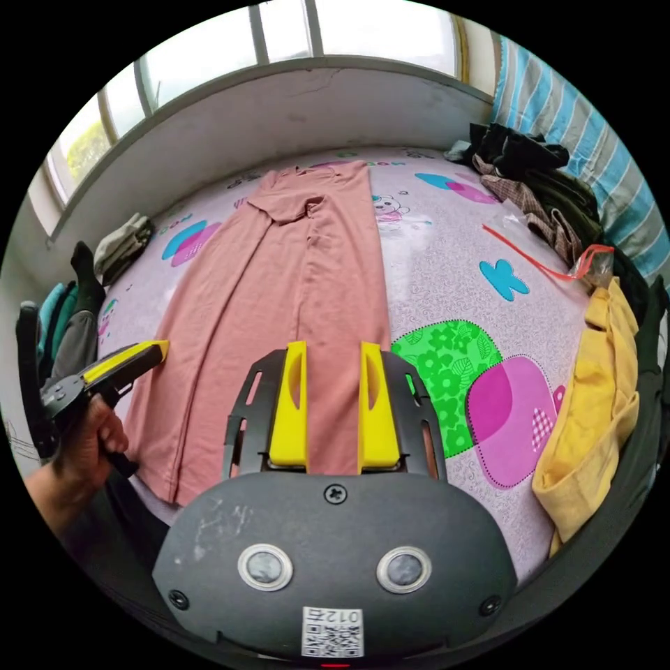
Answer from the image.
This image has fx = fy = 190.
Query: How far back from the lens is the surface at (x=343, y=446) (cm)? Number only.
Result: 15.7
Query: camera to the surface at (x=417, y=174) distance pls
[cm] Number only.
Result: 44.2
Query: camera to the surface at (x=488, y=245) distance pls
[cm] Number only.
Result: 27.2
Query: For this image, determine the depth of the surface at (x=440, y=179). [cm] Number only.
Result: 42.5
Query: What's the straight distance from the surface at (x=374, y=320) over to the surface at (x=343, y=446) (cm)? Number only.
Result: 13.1
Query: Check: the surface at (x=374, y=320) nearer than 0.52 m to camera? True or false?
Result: true
